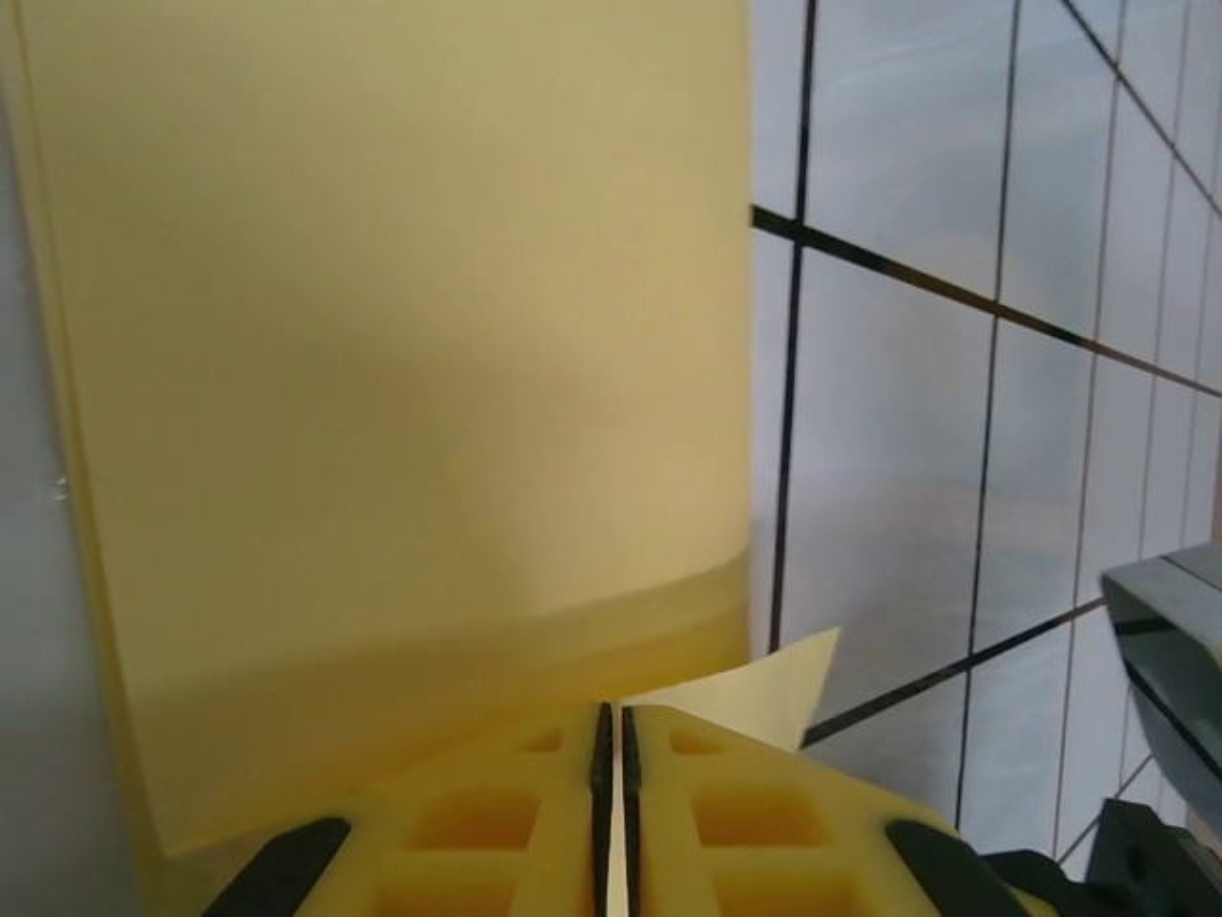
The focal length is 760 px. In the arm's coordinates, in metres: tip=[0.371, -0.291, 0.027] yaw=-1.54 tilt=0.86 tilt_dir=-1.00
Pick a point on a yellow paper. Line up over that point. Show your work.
Yellow paper: at (392, 266)
Spot straight below the gripper: (537, 703)
Offset right in the picture ~ -0.021 m
Offset up in the picture ~ 0.058 m
Picture right, in the arm's axes = (cos(yaw), sin(yaw)) = (cos(-1.54), sin(-1.54)) = (0.031, -1.000)
Picture up, in the arm's axes = (-sin(yaw), cos(yaw)) = (1.000, 0.031)
Move = offset right * picture right + offset up * picture up = -0.021 * (0.031, -1.000) + 0.058 * (1.000, 0.031) = (0.057, 0.023) m
Goal = tip + move = (0.371, -0.291) + (0.057, 0.023) = (0.428, -0.268) m
Length of the move = sqrt(0.057**2 + 0.023**2) = 0.061 m
Lined up to begin with (within 0.02 m)? 0.061 >= 0.02, so no
